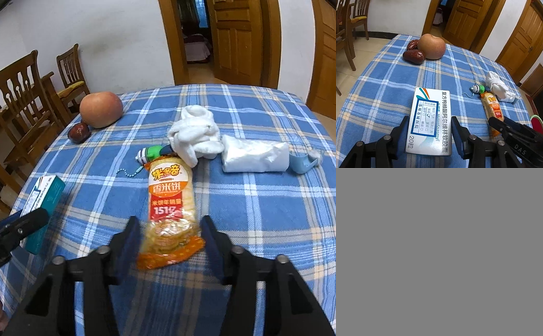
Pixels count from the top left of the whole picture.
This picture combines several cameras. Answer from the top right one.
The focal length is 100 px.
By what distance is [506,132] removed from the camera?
4.36 inches

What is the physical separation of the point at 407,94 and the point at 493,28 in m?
1.629

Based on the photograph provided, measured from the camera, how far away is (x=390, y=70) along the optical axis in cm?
19.2

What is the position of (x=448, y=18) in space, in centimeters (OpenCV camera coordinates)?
(36.4, -240.5, 306.0)

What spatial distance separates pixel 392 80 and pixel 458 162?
0.184 meters

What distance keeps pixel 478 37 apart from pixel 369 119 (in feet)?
5.825

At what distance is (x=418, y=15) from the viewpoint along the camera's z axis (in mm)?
1171

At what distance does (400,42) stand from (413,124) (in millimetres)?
287

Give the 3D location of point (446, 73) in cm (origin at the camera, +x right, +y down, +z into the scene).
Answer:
(1.7, -2.7, 24.0)

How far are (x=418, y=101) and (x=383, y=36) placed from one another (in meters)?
1.792

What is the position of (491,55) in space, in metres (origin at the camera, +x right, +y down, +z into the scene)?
(0.922, -0.522, 1.520)

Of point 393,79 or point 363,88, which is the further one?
point 393,79

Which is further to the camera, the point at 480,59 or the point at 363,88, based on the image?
the point at 480,59

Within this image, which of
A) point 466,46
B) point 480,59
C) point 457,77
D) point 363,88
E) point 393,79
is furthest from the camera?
point 466,46

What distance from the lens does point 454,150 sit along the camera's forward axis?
0.121 m

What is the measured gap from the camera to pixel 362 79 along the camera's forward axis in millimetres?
152

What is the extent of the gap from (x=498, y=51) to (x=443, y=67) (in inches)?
65.59

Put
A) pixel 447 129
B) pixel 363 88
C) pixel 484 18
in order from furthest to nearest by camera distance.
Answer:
pixel 484 18 > pixel 363 88 > pixel 447 129

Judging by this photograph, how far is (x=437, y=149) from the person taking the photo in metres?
0.086

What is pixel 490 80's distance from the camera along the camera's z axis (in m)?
0.220

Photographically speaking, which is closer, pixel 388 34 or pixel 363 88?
pixel 363 88

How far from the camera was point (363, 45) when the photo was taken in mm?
1157

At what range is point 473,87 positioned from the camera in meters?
0.218
